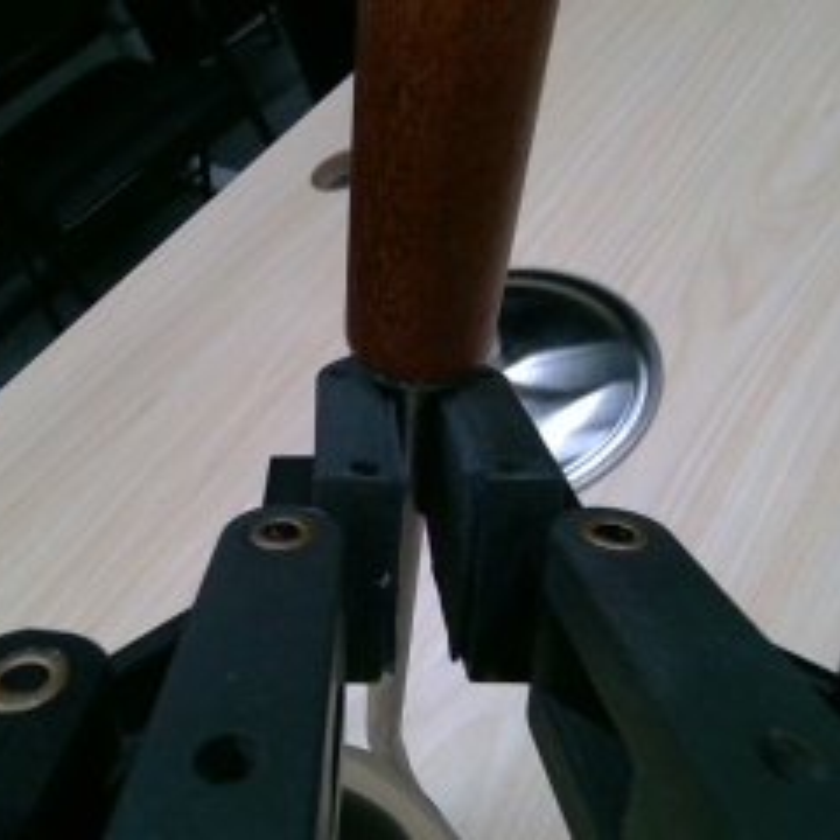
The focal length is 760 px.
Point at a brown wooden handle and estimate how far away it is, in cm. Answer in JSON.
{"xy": [449, 78], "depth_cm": 7.6}
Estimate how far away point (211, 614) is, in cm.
6.3
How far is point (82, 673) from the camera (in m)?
0.061
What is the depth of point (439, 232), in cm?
8.6
